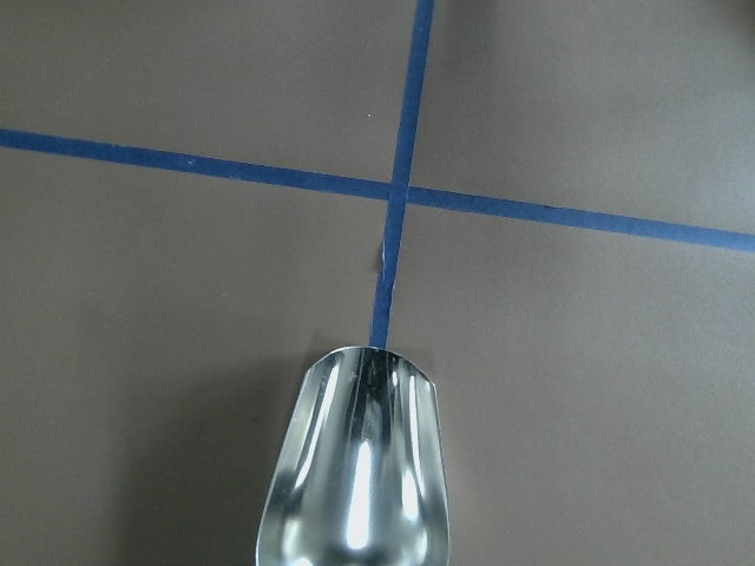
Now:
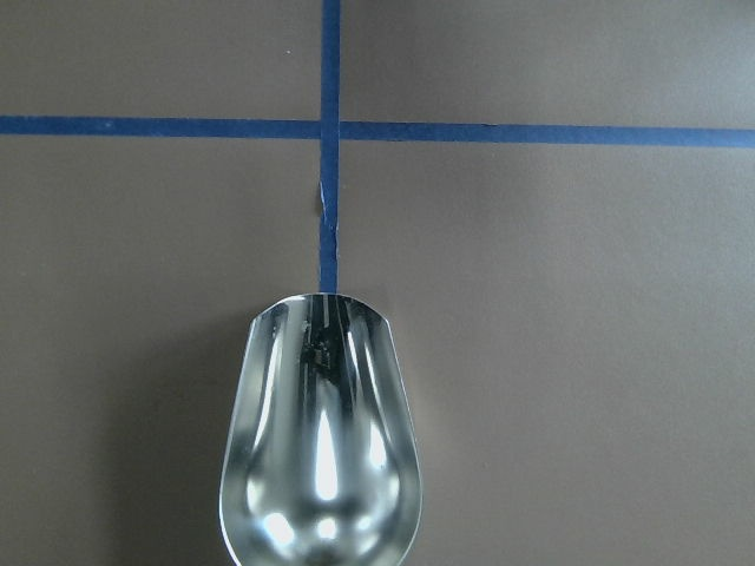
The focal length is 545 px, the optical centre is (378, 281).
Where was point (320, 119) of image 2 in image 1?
[391, 182]
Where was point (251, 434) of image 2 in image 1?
[293, 476]
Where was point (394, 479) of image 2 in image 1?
[423, 536]
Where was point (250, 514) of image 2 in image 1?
[282, 557]
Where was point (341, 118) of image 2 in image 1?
[411, 183]
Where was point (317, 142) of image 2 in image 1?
[385, 203]
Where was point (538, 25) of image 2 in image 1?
[607, 118]
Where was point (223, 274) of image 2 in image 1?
[280, 316]
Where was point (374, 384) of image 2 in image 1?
[413, 442]
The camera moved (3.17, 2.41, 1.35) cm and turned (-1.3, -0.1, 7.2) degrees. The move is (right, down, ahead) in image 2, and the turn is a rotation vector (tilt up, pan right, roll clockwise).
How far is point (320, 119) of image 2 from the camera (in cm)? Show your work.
Match in image 1: (391, 182)
Lens distortion: small
Corrected for the turn = (391, 182) rotated by (1.3, 0.1, -7.2) degrees = (379, 168)
Shift in x = 379 - 320 = 59 px
Pixels from centre = 379 - 378 = 1 px
Depth = (focal length · move right - pixels from centre · move ahead) / shift = (545 · 3.17 - 1 · 1.35) / 59 = (1727.65 - 1.35) / 59 = 1726.3 / 59 = 29.3 cm
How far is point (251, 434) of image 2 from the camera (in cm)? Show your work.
Match in image 1: (293, 476)
Lens distortion: small
Corrected for the turn = (293, 476) rotated by (1.3, 0.1, -7.2) degrees = (319, 471)
Shift in x = 319 - 251 = 68 px
Pixels from centre = 319 - 378 = -59 px
Depth = (focal length · move right - pixels from centre · move ahead) / shift = (545 · 3.17 - (-59) · 1.35) / 68 = (1727.65 - (-79.65)) / 68 = 1807.3 / 68 = 26.6 cm
